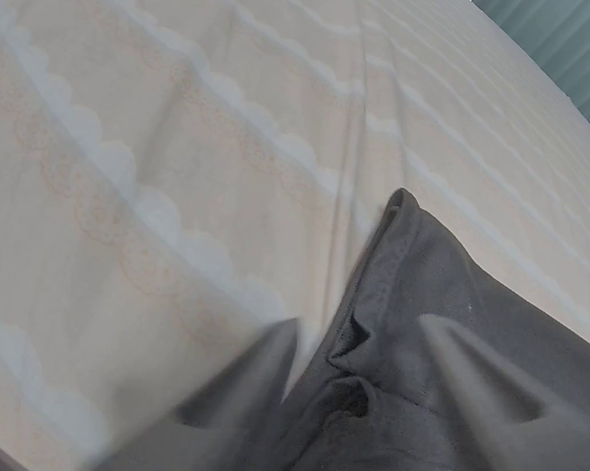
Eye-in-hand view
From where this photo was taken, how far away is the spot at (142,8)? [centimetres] 16.1 cm
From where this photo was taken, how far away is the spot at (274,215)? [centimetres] 14.2 cm
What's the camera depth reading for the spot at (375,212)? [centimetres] 16.1 cm
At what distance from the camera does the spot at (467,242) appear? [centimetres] 18.4 cm
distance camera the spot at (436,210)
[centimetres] 18.4 cm
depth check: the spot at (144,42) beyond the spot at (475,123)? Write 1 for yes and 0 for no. 0
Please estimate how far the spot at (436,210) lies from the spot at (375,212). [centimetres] 5.4 cm
